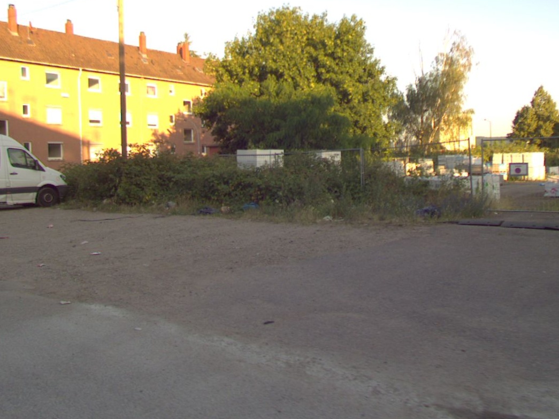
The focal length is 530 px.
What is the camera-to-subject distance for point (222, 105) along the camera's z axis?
93.0 feet

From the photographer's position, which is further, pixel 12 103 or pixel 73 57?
pixel 73 57

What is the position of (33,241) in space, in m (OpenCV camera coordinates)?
(-4.93, 0.63, 10.79)

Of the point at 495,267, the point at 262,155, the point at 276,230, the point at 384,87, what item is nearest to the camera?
the point at 495,267

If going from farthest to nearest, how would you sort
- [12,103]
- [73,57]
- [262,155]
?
1. [73,57]
2. [12,103]
3. [262,155]

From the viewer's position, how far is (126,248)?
9.57 metres

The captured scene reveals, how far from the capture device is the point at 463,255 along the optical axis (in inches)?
313

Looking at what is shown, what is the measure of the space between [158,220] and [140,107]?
3691cm

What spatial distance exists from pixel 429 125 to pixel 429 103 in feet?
6.27

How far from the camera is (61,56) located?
4325cm

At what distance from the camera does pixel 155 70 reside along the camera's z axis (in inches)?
1975

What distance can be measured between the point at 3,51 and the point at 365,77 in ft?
87.9

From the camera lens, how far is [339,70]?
30107 mm

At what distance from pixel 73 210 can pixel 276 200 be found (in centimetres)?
699

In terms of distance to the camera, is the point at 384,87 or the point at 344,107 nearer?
the point at 344,107

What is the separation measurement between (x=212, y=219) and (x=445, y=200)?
5.98 m

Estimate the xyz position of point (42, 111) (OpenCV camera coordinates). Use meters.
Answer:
(-18.49, -7.46, 41.38)

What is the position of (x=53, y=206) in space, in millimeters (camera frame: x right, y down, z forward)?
(-7829, -104, 18550)

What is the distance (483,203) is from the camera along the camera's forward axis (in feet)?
53.5

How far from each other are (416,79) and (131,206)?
36.8 metres

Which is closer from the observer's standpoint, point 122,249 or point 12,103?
point 122,249

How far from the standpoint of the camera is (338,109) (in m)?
29.3

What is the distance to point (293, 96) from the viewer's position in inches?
899
